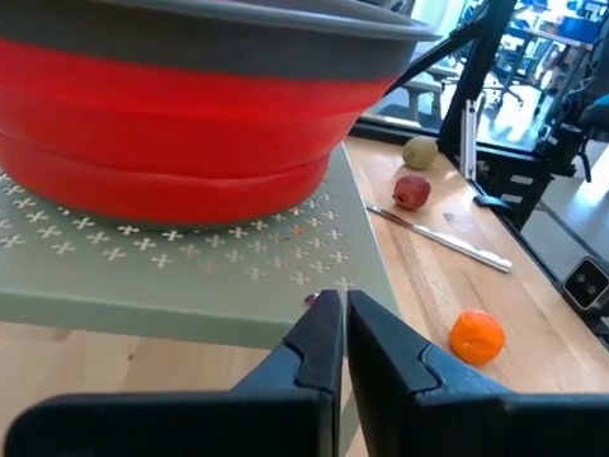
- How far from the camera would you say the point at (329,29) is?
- I'd estimate 9.3 centimetres.
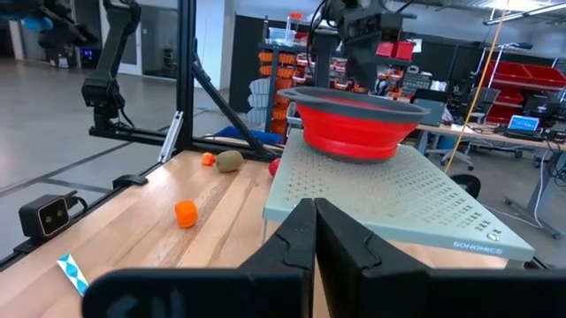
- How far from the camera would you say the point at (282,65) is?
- I'd estimate 264.9 centimetres.
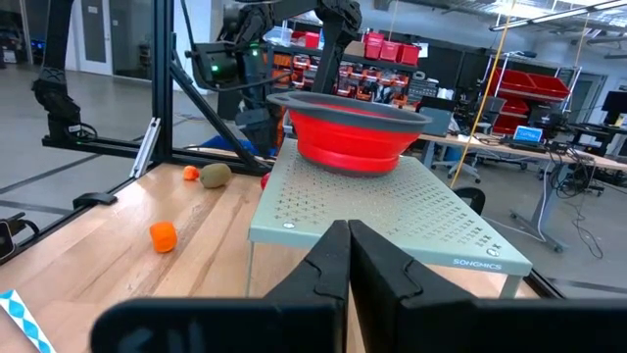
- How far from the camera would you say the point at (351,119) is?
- I'd estimate 34.3 centimetres.
